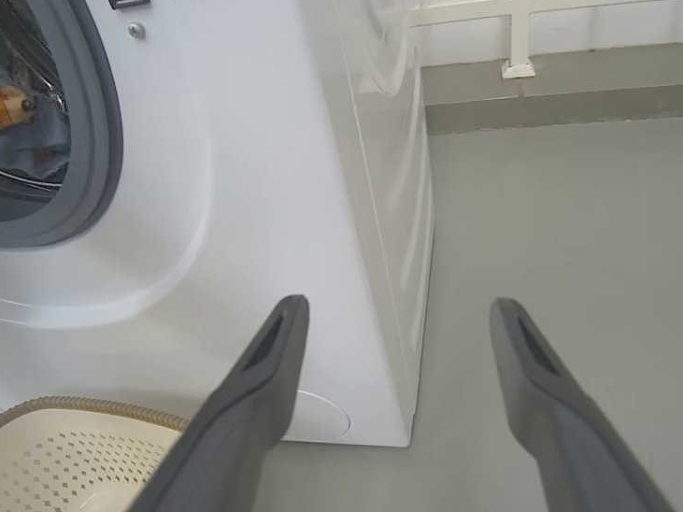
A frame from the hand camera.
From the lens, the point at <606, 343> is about 52 centimeters away.
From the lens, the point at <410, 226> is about 47 centimeters away.
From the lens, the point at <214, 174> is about 28 centimeters away.
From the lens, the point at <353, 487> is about 48 centimeters away.
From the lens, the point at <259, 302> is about 35 centimeters away.
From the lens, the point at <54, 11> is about 24 centimeters away.
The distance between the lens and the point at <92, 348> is 45 centimeters.
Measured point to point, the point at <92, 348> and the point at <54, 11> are 30 centimeters apart.
